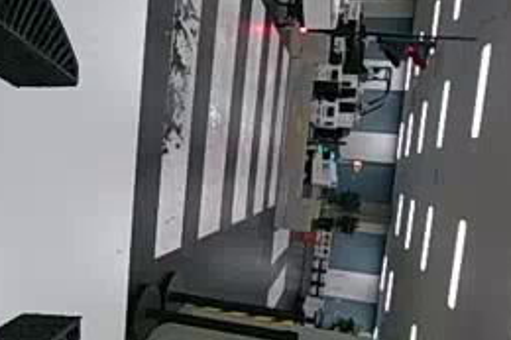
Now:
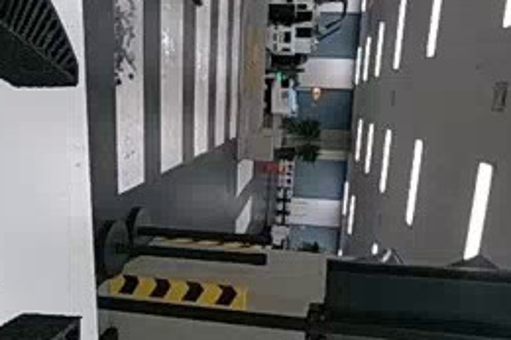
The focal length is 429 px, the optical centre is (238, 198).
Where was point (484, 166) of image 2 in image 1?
out of view
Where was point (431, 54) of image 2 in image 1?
[476, 135]
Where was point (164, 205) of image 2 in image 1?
[197, 270]
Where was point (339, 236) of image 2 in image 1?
[375, 313]
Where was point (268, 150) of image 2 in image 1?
[306, 220]
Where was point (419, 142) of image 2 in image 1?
[463, 223]
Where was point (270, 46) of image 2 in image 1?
[313, 119]
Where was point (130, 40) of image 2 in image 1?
[180, 112]
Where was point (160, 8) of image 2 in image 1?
[210, 84]
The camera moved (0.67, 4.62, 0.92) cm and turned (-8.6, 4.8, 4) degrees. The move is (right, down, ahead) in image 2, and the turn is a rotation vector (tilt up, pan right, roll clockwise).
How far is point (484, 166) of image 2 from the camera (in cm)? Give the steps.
In image 1: out of view, so can't triangulate
Estimated depth ≈ 382.2 cm
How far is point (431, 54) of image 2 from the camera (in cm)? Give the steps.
In image 1: (476, 135)
Lens distortion: small
Without the rotation = (476, 135) rotated by (8.6, -4.8, -4) degrees = (431, 56)
Parallax in y = 56 - 54 = 2 px, too small to triangulate
Estimated depth ≈ 586.3 cm
